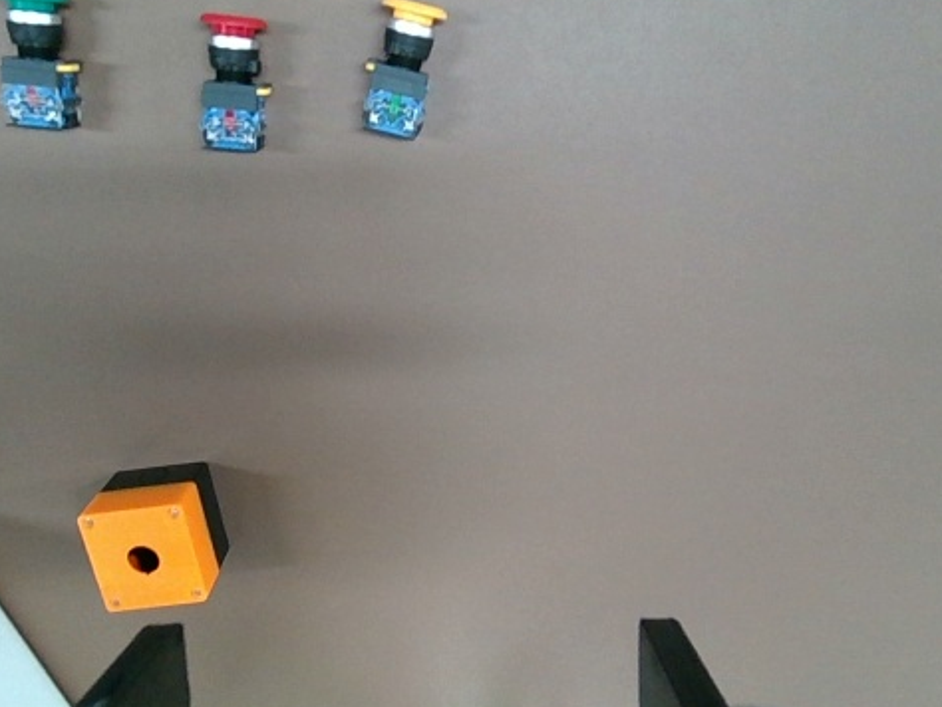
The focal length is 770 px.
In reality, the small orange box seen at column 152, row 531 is 9.4 centimeters wide.
